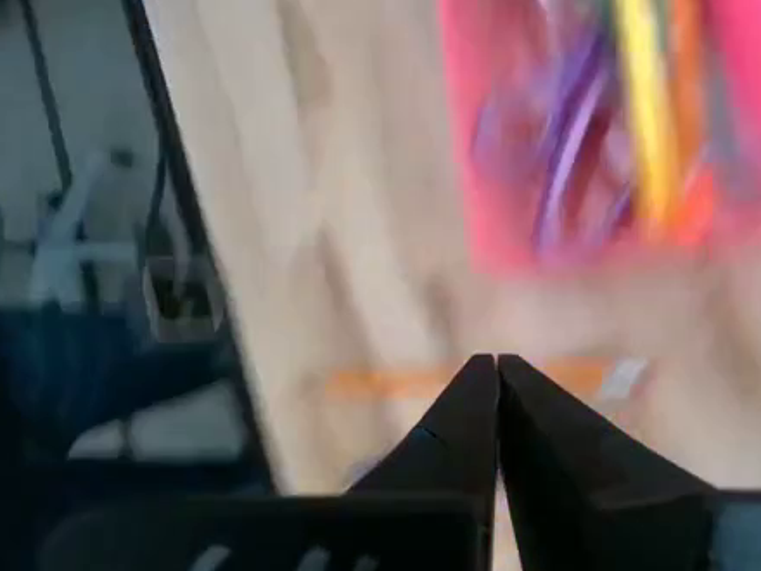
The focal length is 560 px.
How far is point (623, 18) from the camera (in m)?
0.242
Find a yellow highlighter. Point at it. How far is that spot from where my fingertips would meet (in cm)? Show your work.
Where the fingertips would meet: at (500, 376), depth: about 10.9 cm
Yellow highlighter: at (637, 23), depth: about 23.8 cm
Forward = object depth - fingertip depth = 23.8 - 10.9 = 12.9 cm
Right of the fingertips: about 7.1 cm
Down from the fingertips: about -12.9 cm
Distance = sqrt(forward^2 + right^2 + down^2) = sqrt(12.9^2 + 7.1^2 + (-12.9)^2) = 19.6 cm
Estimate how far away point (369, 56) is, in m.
0.314
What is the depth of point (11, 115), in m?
2.261
